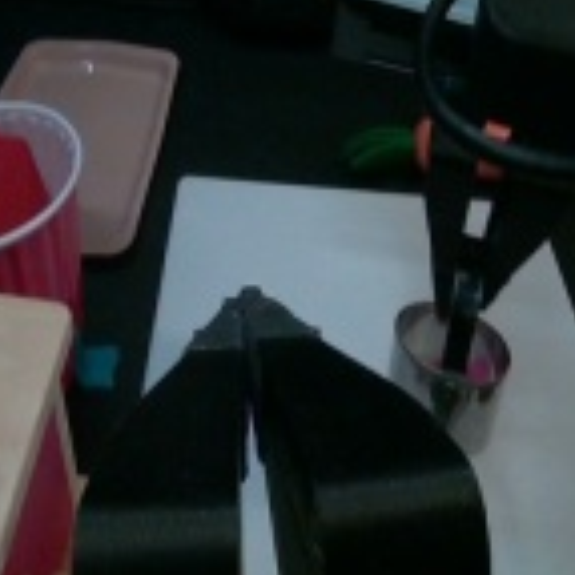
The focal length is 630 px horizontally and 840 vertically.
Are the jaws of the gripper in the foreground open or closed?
Closed at the tips

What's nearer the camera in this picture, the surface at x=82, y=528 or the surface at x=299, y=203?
the surface at x=82, y=528

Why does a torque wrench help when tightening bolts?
It lets the user tighten a bolt to a set torque, which helps avoid over- or under-tightening.

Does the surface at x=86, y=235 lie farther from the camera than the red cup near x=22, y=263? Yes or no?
yes

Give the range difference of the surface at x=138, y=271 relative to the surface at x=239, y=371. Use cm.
30.5 centimetres

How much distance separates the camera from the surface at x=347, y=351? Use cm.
38.9 centimetres

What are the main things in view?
Two grippers, a metal cup, a red cup, a pinkish tray, a white board, a wooden-looking object and a green object

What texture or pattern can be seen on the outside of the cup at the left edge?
Vertical ridges

